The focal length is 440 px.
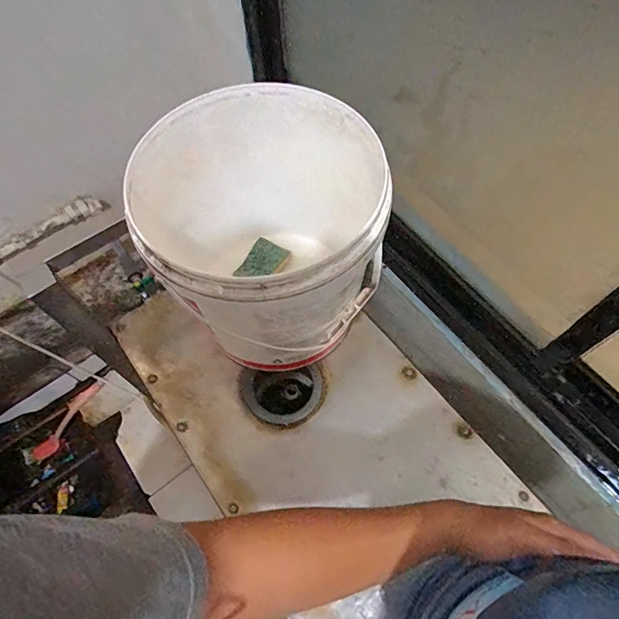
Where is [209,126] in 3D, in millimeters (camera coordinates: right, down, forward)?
(-137, -250, 601)

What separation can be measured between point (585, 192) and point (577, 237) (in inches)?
2.10

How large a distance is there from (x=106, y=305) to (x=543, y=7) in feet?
3.84

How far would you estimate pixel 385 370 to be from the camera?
2.338 feet

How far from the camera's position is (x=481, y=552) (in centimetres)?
39.6

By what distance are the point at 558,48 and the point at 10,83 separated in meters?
0.68

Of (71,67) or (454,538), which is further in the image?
(71,67)

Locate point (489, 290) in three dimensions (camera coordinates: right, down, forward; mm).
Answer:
(270, -28, 657)

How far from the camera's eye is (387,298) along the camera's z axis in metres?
0.86

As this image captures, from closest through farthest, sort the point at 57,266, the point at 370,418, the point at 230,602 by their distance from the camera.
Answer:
the point at 230,602, the point at 57,266, the point at 370,418

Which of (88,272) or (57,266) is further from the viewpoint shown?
(88,272)

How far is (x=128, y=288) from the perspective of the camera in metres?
1.23

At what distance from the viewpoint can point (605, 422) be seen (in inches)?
24.98

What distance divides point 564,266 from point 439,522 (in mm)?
328

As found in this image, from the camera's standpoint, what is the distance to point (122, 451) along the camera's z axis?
1.38 m

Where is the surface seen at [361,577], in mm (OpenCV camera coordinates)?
(46, 240, 392)

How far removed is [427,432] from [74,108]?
2.644 ft

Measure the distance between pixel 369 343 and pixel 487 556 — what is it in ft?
1.25

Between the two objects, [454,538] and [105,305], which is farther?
[105,305]

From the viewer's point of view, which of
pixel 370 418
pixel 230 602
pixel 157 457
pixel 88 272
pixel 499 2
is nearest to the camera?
pixel 230 602

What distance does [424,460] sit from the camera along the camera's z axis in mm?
650

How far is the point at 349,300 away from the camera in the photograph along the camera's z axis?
0.62m

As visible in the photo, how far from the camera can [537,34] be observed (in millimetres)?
397
